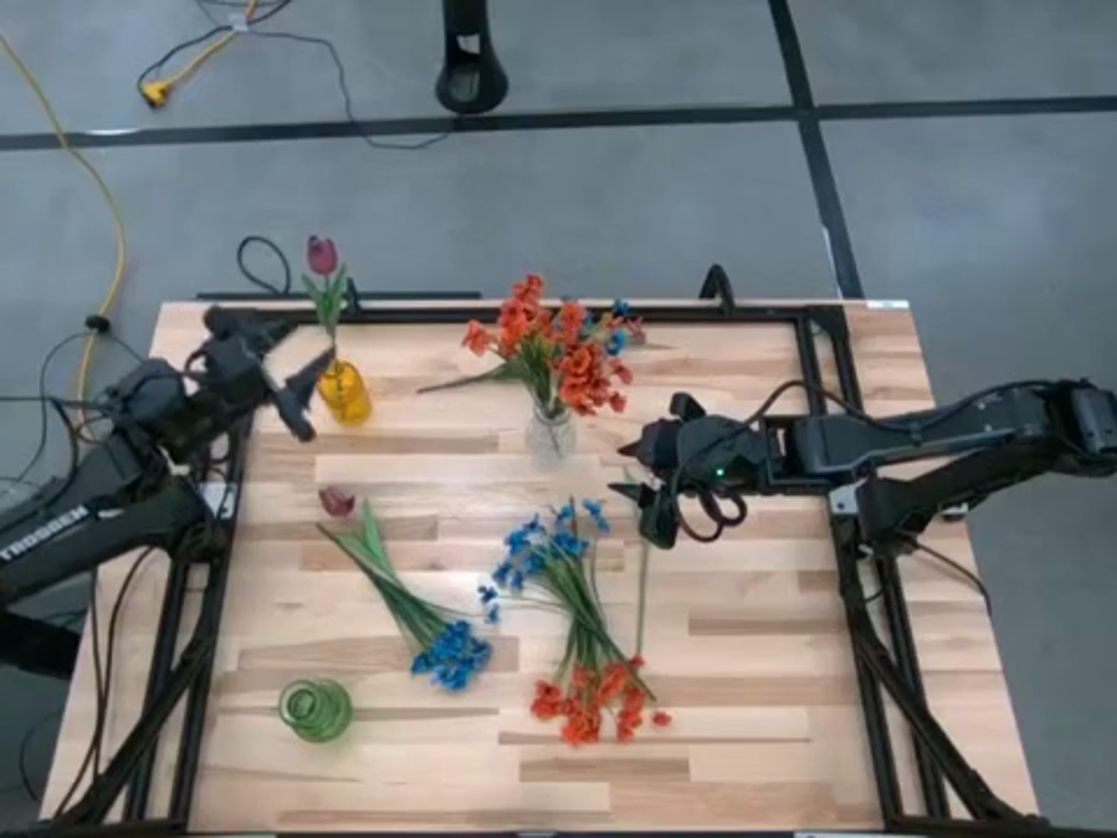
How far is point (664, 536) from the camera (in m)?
0.82
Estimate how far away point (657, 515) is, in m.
0.82
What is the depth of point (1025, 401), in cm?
67.4
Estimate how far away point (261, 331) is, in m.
0.85
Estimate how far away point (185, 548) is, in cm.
93.4
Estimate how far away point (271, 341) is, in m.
0.87
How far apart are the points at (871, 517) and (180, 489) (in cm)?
85.7
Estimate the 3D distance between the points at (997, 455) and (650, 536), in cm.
37.2
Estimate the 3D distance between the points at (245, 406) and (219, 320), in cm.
10.3
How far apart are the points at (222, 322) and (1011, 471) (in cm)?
86.1
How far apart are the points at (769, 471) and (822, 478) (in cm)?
5.2
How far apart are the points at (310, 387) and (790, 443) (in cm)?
53.5
